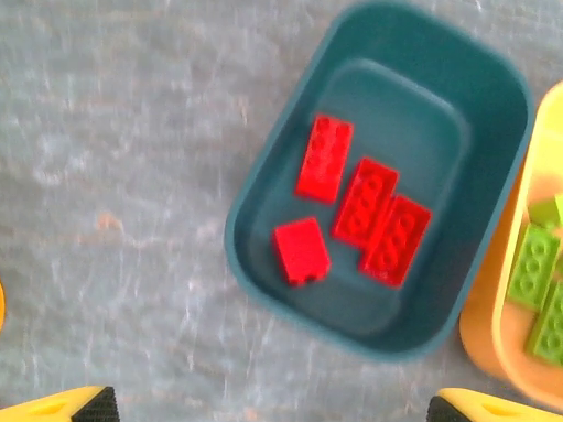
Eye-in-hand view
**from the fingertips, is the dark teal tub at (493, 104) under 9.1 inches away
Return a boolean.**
false

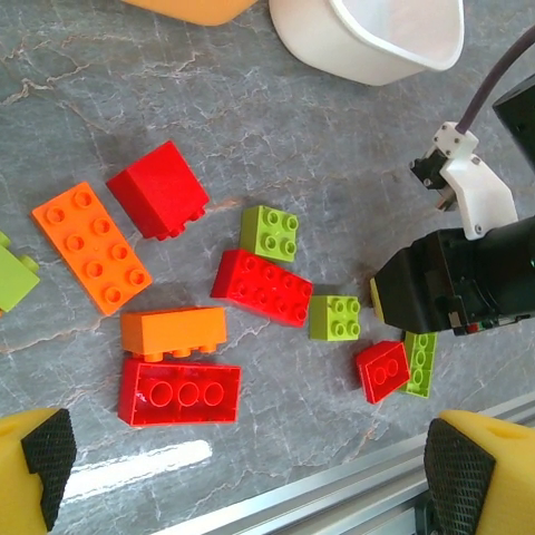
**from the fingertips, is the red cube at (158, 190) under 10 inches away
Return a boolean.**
true

